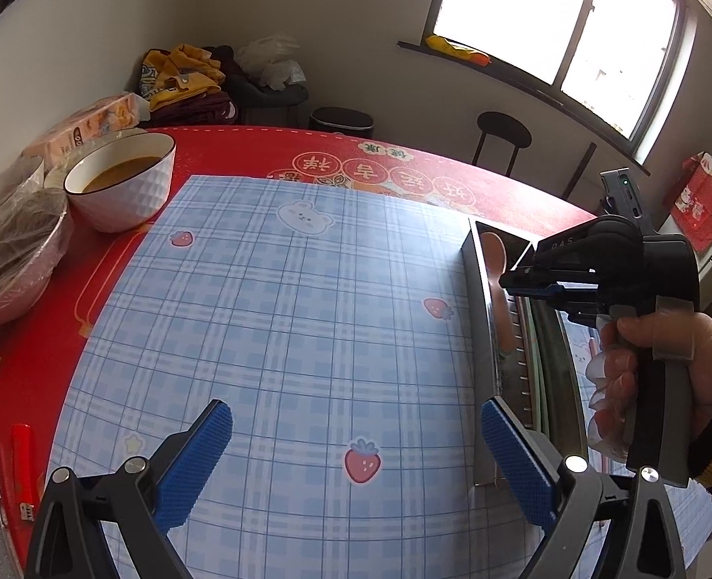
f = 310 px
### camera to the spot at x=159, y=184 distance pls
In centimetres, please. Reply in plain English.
The depth is 27.6 centimeters.

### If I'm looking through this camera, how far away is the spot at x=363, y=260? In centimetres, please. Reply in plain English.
It's about 31.0 centimeters away.

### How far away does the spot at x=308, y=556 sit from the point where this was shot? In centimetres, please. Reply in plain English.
I'd estimate 13.3 centimeters.

